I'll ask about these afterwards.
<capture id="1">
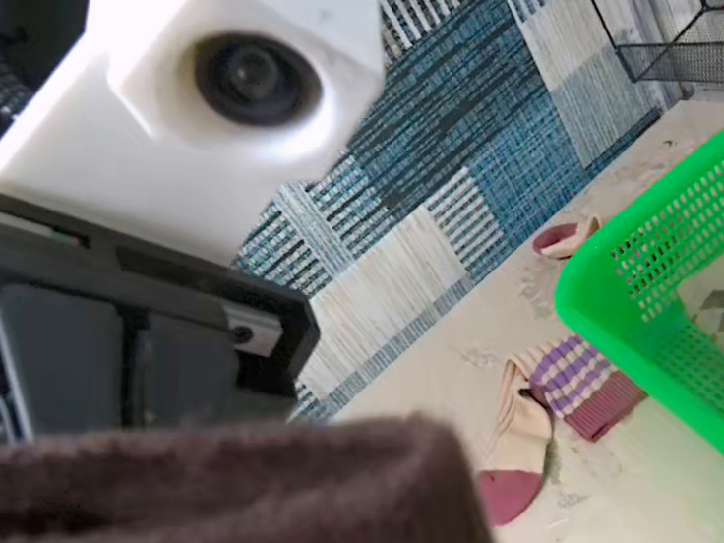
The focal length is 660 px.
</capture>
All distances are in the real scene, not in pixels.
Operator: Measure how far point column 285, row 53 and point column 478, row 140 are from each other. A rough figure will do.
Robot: 770 millimetres
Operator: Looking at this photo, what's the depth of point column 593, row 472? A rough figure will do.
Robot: 490 millimetres
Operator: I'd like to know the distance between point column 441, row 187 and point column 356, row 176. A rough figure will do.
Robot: 110 millimetres
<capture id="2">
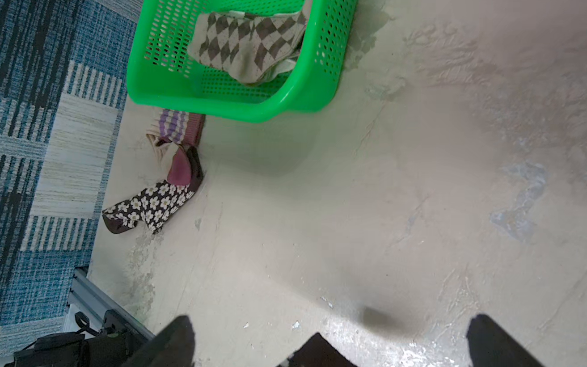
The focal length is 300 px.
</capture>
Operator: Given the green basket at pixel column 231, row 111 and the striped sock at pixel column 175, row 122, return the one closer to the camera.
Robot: the green basket
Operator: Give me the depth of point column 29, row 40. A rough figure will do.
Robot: 672 millimetres
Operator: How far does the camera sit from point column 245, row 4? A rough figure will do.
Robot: 488 millimetres
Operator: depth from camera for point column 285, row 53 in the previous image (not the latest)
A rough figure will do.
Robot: 122 millimetres
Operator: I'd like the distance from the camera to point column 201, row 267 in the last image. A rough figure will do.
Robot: 474 millimetres
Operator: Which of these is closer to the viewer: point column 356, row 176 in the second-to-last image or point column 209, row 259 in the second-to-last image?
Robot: point column 209, row 259 in the second-to-last image
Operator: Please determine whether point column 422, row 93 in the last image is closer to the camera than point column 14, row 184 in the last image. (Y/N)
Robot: Y
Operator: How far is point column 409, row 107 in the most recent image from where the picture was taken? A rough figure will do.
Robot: 287 millimetres
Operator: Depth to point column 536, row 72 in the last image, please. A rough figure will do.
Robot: 218 millimetres
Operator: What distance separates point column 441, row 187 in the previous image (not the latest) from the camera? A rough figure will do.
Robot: 864 millimetres
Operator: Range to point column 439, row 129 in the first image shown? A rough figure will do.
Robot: 848 millimetres
